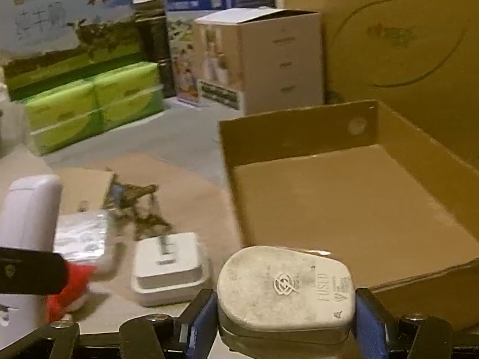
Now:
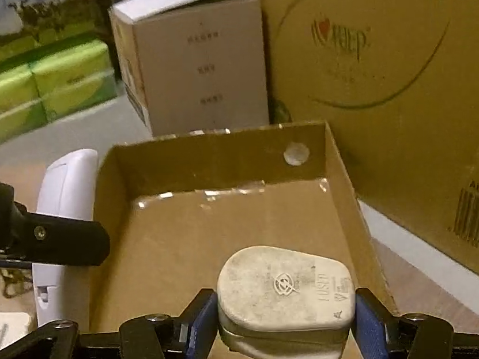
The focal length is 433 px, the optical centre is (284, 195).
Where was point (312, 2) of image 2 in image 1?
[367, 14]
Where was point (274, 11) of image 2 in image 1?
[332, 23]
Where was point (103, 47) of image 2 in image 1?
[153, 66]
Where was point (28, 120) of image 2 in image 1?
[86, 128]
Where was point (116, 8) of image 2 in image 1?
[199, 20]
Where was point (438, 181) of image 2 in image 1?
[469, 124]
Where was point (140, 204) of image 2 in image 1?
[242, 171]
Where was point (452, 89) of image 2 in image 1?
[474, 59]
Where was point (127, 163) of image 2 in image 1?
[229, 136]
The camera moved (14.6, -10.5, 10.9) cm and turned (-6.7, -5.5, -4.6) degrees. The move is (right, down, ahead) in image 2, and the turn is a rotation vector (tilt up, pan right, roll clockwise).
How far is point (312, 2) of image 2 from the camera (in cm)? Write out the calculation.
Match in image 1: (367, 14)
Lens distortion: too large to triangulate
Depth by eye: about 34.9 cm
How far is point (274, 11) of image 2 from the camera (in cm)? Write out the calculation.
Match in image 1: (332, 23)
Lens distortion: too large to triangulate
Depth by eye: about 40.0 cm
